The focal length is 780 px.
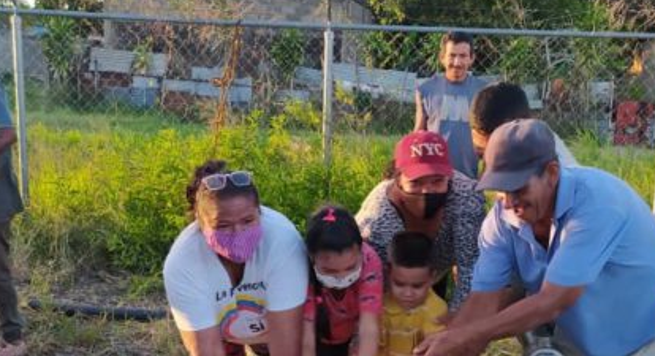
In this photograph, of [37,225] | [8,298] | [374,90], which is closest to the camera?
[8,298]

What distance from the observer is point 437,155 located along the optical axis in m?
2.84

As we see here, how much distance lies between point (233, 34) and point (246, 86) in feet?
1.87

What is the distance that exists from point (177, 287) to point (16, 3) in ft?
13.7

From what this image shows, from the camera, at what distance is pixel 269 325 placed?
105 inches

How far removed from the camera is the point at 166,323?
4.85 metres

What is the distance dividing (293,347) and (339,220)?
47 cm

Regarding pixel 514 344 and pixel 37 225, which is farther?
pixel 37 225

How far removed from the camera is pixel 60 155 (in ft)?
23.0

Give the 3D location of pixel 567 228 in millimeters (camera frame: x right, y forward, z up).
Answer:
(667, 2149, -140)

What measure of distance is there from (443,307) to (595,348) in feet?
2.43

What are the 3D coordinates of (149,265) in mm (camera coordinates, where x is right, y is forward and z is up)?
(-1307, 5806, -642)

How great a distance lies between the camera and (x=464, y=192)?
3.00 metres

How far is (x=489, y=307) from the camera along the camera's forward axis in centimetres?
252

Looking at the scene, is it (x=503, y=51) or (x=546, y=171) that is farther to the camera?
(x=503, y=51)

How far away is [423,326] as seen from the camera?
2993 mm

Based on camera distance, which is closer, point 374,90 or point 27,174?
point 27,174

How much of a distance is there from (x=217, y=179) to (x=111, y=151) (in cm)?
406

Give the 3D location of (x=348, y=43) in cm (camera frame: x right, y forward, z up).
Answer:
(25, 894, 151)

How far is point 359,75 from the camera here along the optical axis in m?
7.34

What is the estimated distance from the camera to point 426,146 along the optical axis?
285 cm

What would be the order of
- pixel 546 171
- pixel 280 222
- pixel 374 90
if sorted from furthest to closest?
pixel 374 90
pixel 280 222
pixel 546 171

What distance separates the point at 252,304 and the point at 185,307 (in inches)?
9.8
